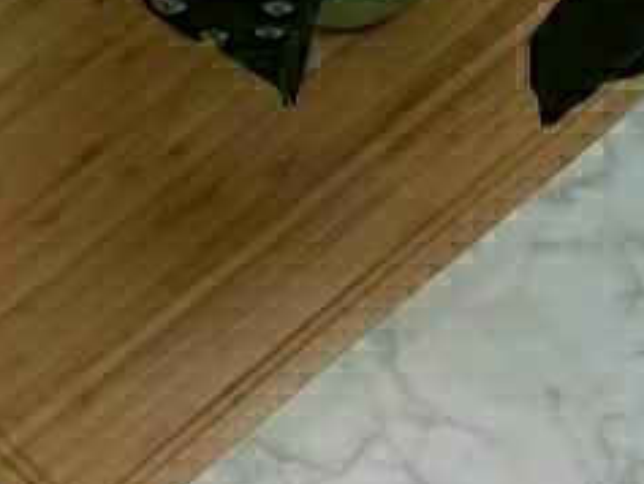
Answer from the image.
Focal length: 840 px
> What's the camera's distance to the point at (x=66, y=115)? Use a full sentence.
The point at (x=66, y=115) lies at roughly 44.3 centimetres from the camera.
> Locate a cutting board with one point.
(x=118, y=265)
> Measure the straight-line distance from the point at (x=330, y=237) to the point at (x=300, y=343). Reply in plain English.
Straight-line distance, the point at (x=330, y=237) to the point at (x=300, y=343): 5.8 centimetres.
